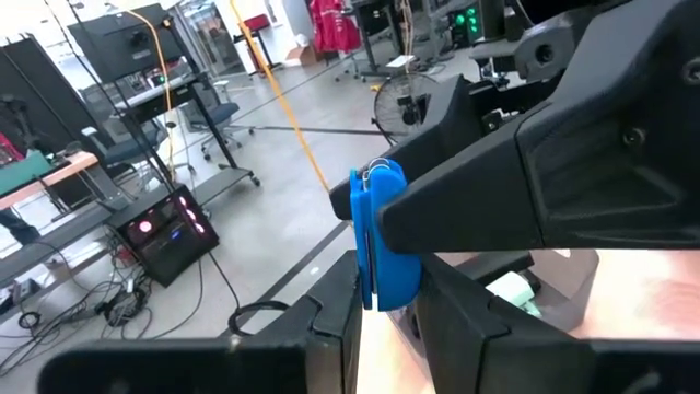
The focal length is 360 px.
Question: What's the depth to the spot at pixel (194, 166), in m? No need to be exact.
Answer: 3.6

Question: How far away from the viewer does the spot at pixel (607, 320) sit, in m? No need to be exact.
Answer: 0.4

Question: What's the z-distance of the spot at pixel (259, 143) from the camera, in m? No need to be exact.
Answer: 4.0

